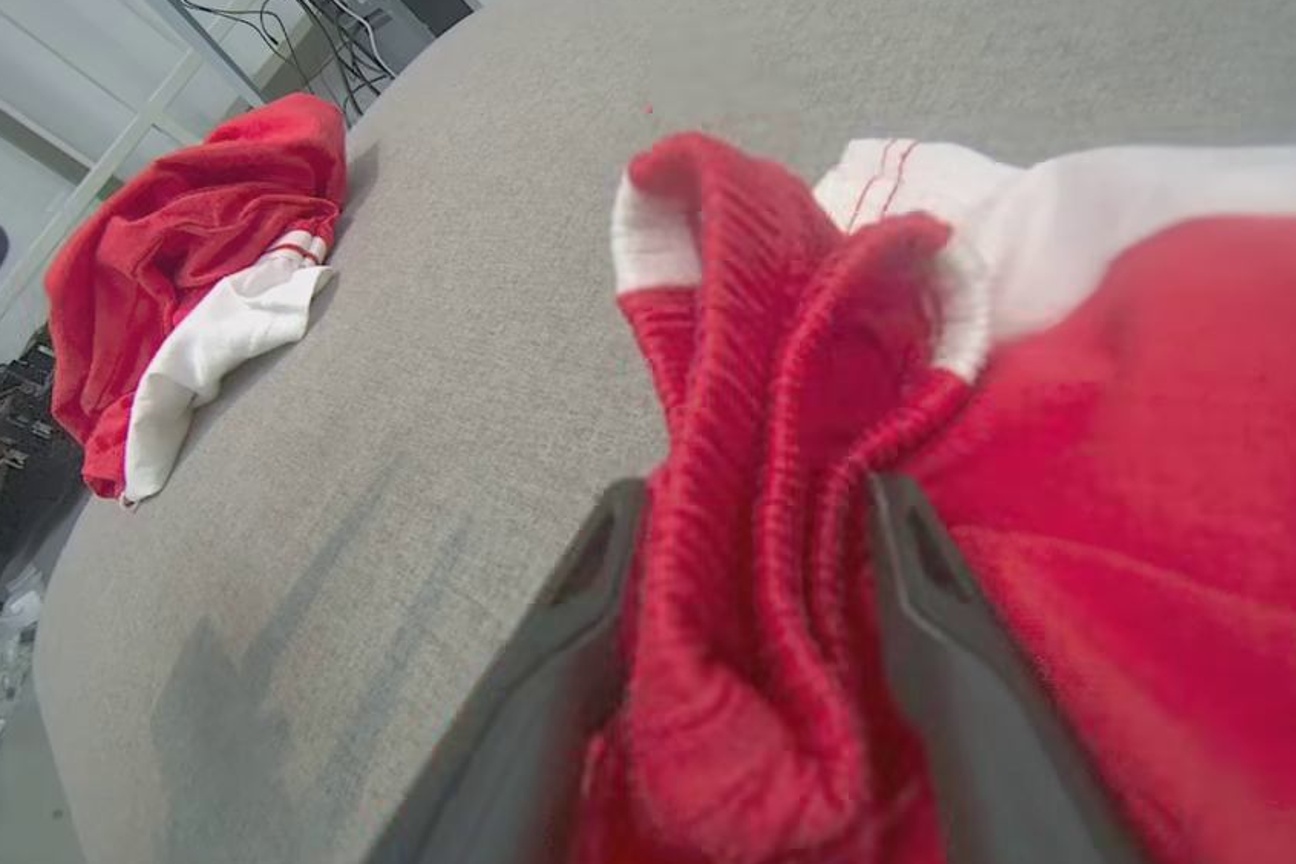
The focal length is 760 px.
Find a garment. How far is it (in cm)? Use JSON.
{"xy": [189, 273], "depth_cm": 30.8}
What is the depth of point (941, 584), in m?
0.088
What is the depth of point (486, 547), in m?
0.181
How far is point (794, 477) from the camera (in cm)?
10.2
